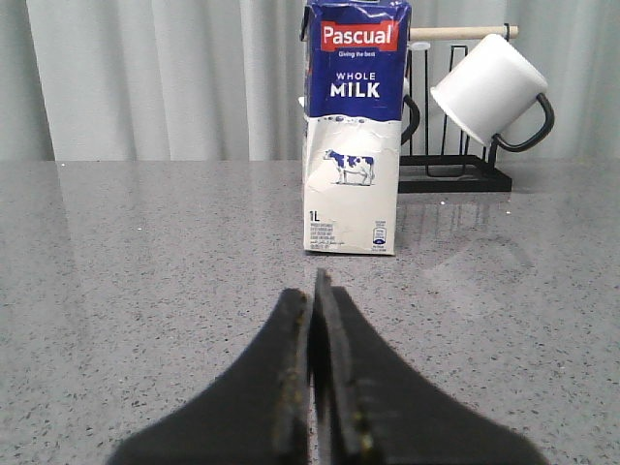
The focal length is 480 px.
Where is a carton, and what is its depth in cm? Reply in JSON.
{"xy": [356, 52], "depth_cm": 33.9}
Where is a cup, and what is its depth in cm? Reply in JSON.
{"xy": [489, 89], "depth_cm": 49.3}
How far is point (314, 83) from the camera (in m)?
0.348
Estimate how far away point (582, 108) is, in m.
0.695
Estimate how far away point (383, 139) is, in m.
0.354
